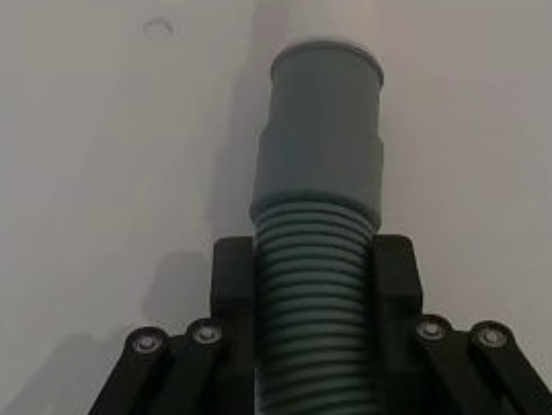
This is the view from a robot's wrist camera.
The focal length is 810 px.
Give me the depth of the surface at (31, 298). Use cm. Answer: I'd say 17.6 cm.
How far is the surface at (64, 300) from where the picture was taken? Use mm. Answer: Depth: 175 mm.
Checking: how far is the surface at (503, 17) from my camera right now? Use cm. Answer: That's 18.8 cm.
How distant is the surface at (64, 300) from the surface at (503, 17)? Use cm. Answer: It's about 11.9 cm.
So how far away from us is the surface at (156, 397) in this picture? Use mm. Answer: Looks like 137 mm.
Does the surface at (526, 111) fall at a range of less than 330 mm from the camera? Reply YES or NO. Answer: YES
